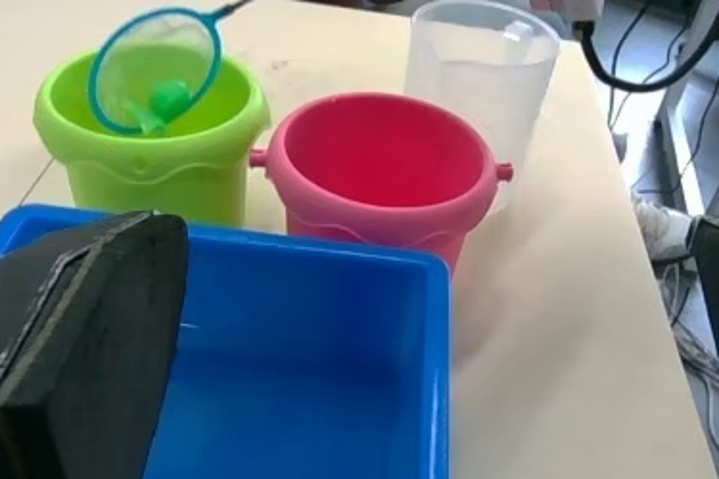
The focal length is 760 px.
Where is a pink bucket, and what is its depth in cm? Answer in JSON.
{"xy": [369, 169], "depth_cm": 41.9}
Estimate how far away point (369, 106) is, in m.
0.399
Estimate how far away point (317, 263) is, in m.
0.326
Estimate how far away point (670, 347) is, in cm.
42.4
